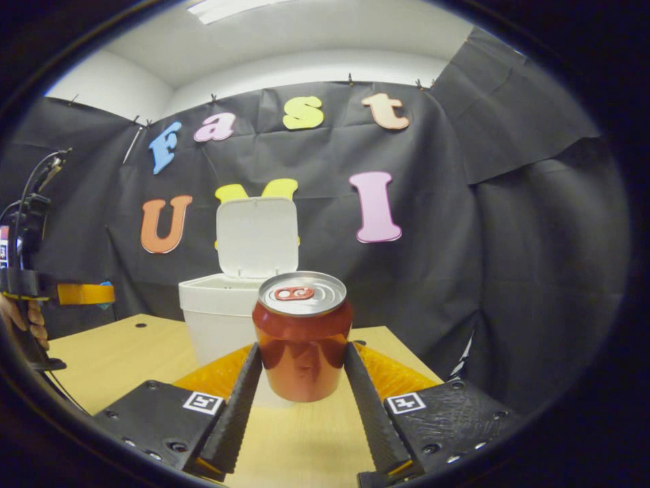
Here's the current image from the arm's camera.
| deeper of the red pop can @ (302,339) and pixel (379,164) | pixel (379,164) |
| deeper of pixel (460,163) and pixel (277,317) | pixel (460,163) |
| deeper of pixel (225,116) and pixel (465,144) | pixel (225,116) |
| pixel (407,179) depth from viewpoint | 0.769 m |
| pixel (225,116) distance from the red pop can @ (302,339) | 1.244 m |
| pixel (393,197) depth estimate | 0.769 m |
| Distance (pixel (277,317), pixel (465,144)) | 1.009 m |
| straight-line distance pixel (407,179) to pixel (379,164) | 0.131 m |
